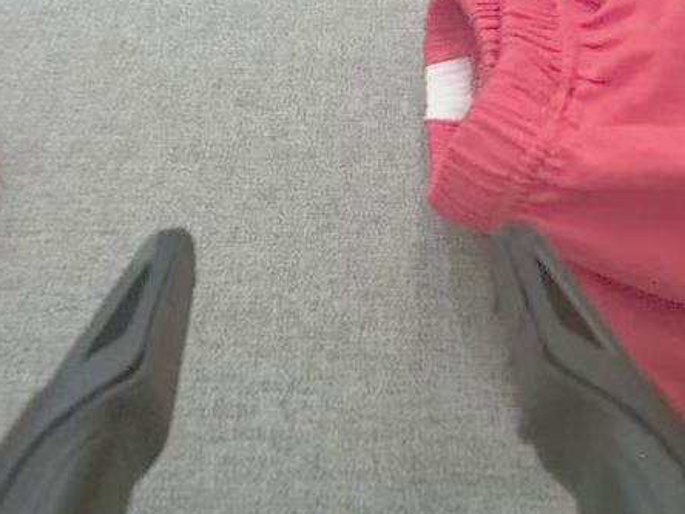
Input: Tell me how far into the scene the spot at pixel [451, 156] sits, measured from the camera. Round it.
Output: ~14 cm
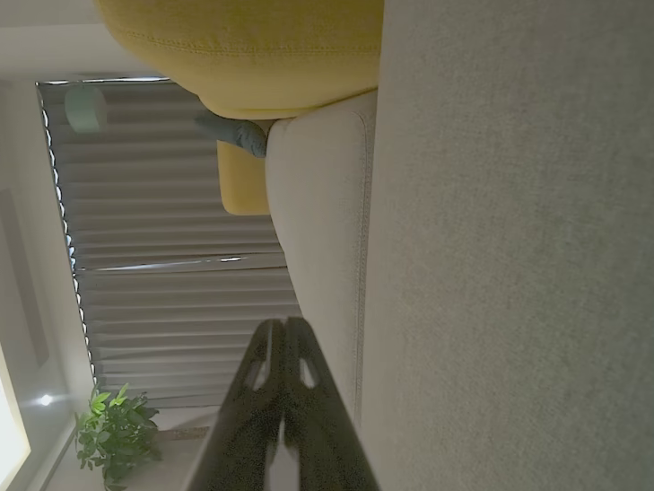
Input: Tell me how far into the scene the spot at pixel [47, 170] sits, measured from the camera. Round it.
Output: ~350 cm
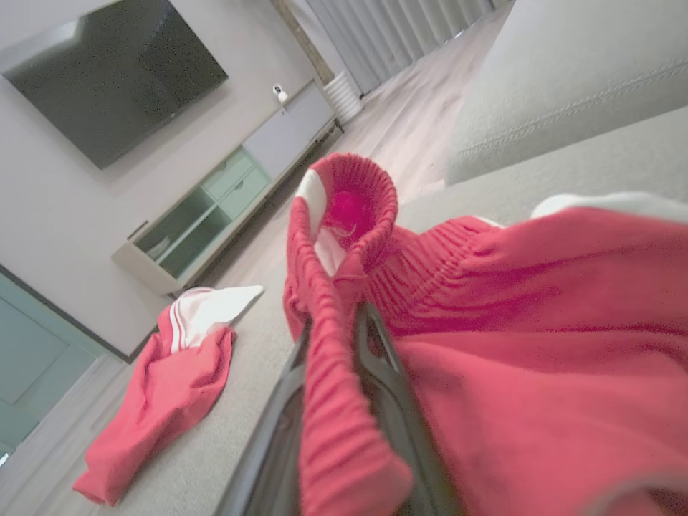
Input: Tell me how far into the scene the spot at pixel [395, 158] sits, measured from the camera. Round it.
Output: ~176 cm
